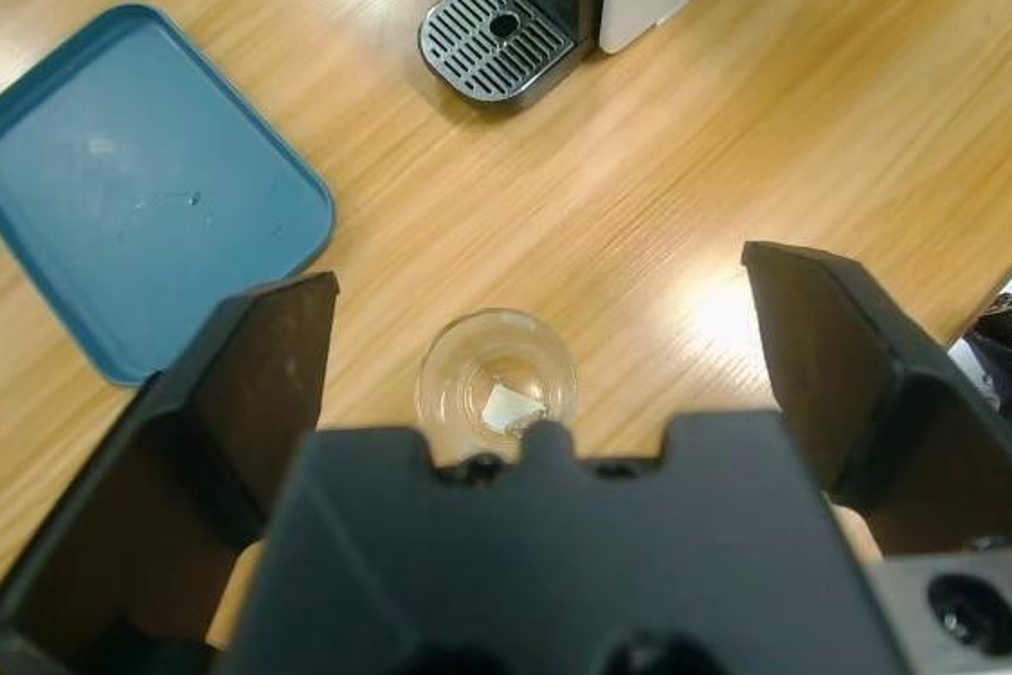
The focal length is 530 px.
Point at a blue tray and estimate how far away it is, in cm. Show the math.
Position in the image: (130, 179)
Edges: (27, 272), (249, 105)
Size in pixels = √((249 - 27)² + (272 - 105)²) = 278 px
Actual size ≈ 17.0 cm
Distance from the camera = focal length · actual size / size in pixels = 530 · 17.0 / 278 = 32.4 cm
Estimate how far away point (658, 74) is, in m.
0.352
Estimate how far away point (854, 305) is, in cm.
8.4
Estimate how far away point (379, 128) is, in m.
0.346
